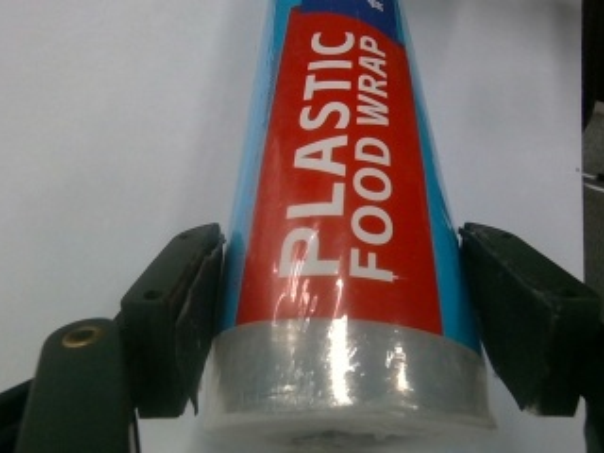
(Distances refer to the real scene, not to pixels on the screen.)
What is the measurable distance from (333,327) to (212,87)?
15.9 cm

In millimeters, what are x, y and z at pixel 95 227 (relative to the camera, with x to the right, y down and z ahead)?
(-74, 0, 145)

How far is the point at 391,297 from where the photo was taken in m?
0.069

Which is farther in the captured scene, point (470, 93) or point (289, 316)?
point (470, 93)

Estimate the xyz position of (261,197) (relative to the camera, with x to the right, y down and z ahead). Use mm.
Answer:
(-8, -6, 84)

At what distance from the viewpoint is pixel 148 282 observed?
72mm

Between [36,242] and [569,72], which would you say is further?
[569,72]

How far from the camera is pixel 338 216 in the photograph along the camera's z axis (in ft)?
0.245

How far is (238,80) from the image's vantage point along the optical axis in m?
0.198

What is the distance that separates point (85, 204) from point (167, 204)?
0.096 feet

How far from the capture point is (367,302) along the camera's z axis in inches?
2.68

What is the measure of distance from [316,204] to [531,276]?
0.040 m

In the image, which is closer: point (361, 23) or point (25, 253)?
point (361, 23)

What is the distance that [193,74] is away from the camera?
0.648 feet

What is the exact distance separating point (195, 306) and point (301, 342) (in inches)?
0.87

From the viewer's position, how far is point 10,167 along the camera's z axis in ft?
0.517

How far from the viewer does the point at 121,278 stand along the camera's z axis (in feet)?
0.444
